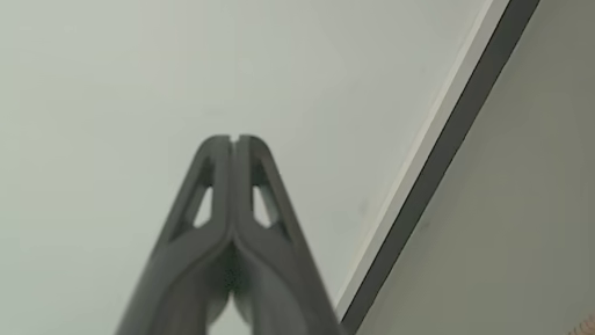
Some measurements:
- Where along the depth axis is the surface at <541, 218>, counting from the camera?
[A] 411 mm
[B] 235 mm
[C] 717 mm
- C
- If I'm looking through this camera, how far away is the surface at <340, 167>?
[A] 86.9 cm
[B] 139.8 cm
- A
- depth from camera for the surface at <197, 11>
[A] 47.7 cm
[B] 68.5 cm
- B
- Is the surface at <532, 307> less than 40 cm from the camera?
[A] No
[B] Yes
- A
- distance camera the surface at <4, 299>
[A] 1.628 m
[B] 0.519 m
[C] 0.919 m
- C
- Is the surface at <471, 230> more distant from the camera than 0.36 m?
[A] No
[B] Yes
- B
